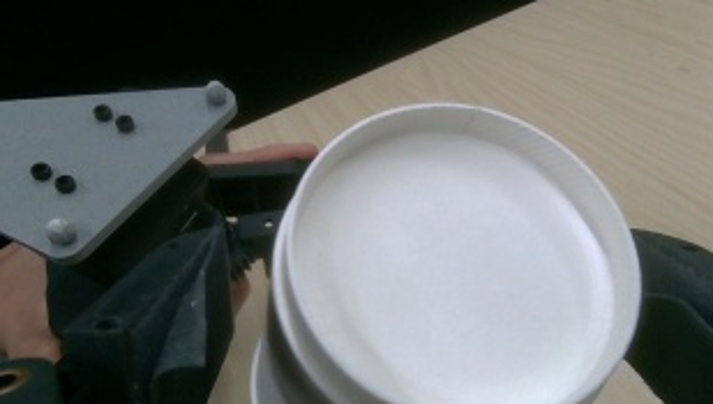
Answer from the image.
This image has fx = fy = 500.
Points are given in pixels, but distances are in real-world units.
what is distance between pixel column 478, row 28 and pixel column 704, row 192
around 27.5 cm
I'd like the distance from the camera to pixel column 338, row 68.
around 63.1 cm
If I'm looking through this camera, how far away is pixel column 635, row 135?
around 32.6 cm
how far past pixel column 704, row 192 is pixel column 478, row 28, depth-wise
around 20.7 cm
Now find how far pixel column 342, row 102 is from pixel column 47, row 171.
around 32.9 cm
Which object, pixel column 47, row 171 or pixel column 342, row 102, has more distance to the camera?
pixel column 342, row 102
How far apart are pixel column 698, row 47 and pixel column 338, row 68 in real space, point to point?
around 38.4 cm
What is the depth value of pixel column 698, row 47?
around 38.2 cm
